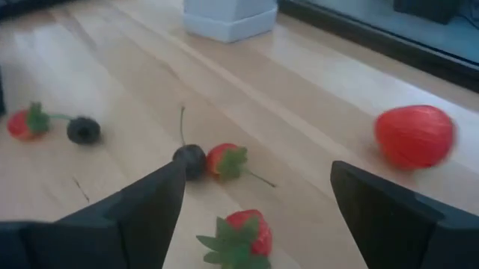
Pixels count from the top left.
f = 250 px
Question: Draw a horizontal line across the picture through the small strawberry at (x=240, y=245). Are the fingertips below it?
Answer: No.

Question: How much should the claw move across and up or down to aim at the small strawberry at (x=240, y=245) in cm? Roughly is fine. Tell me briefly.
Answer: Adjust 1cm to the left and 4cm down.

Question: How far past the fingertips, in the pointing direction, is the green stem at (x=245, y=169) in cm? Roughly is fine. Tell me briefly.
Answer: Looks like 7cm.

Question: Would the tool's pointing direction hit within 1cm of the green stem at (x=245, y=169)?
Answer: No

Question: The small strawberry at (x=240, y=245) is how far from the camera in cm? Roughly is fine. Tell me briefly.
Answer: Roughly 13cm from the viewpoint.

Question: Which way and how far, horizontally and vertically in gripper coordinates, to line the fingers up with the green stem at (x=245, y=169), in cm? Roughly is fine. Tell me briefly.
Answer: Go 1cm to the left and 3cm down.

